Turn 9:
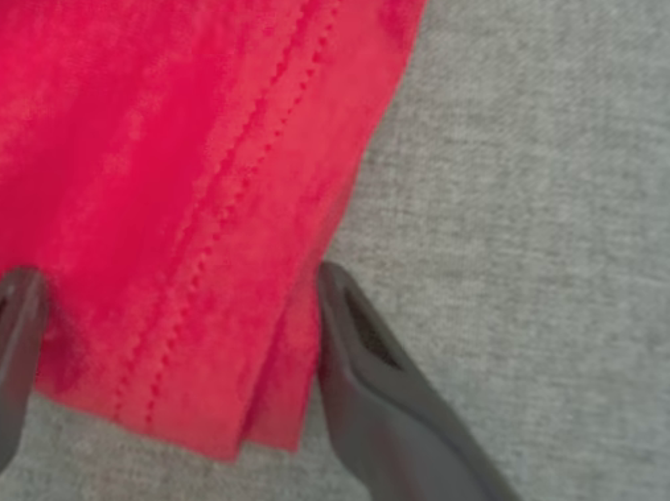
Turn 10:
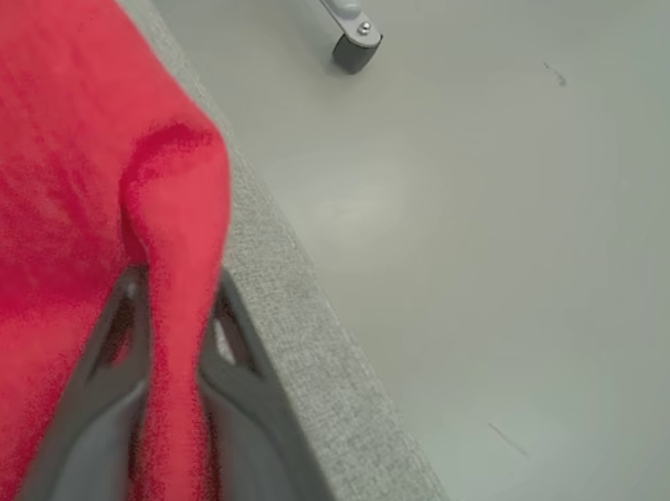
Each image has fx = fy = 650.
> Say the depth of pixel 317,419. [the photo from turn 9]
Roughly 103 mm
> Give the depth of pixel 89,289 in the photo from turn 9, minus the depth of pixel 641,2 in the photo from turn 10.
-1112 mm
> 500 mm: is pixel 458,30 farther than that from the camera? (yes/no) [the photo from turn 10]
Yes
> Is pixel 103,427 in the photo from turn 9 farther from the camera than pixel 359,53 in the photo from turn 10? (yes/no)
No
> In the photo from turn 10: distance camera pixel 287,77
Roughly 807 mm
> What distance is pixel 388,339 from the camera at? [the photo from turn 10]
Roughly 608 mm
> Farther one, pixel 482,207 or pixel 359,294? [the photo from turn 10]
Pixel 482,207
